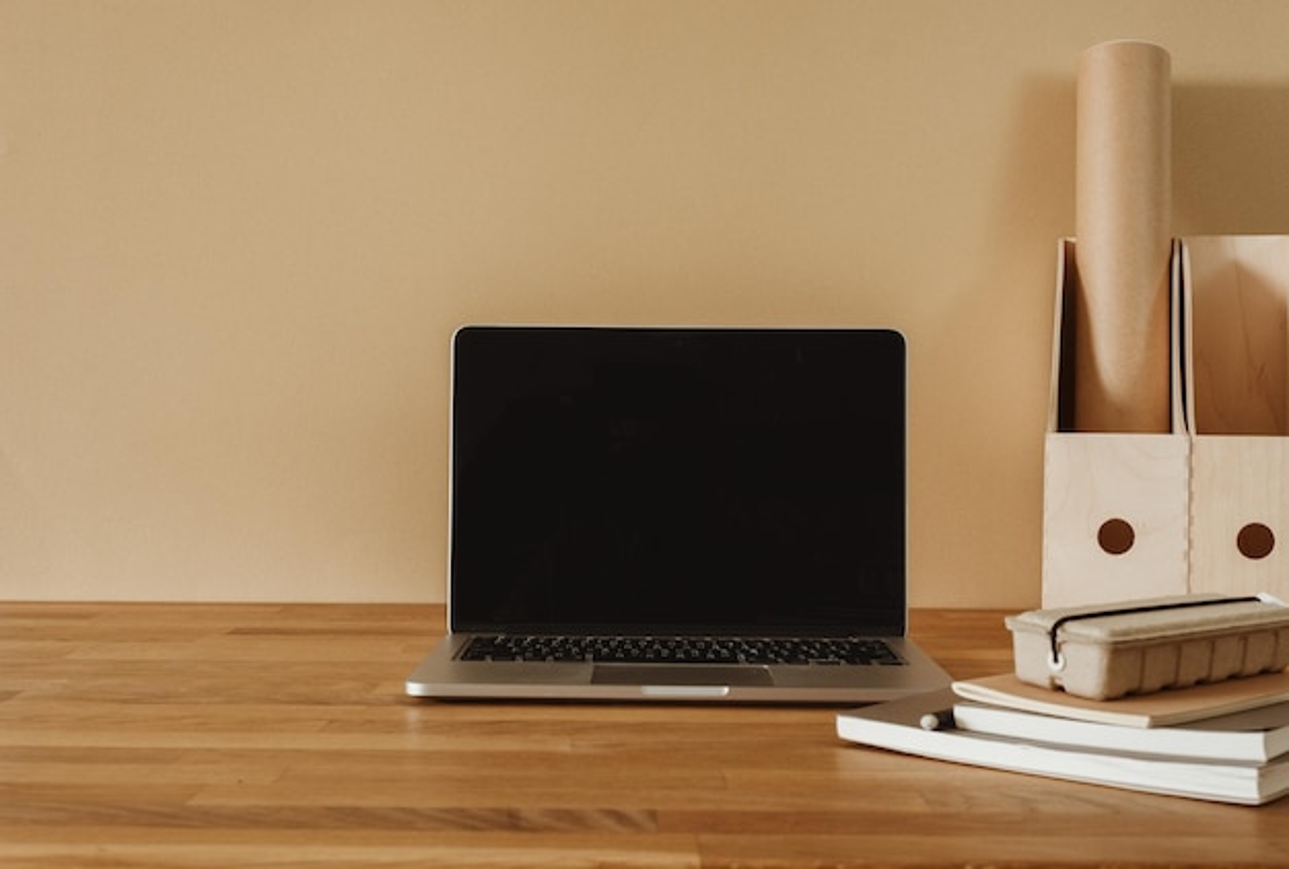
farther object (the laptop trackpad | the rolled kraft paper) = the rolled kraft paper
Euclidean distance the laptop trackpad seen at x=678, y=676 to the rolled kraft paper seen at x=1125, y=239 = 47 cm
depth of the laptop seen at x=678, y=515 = 125 cm
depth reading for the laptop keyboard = 120 cm
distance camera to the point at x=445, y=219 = 139 cm
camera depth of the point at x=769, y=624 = 124 cm
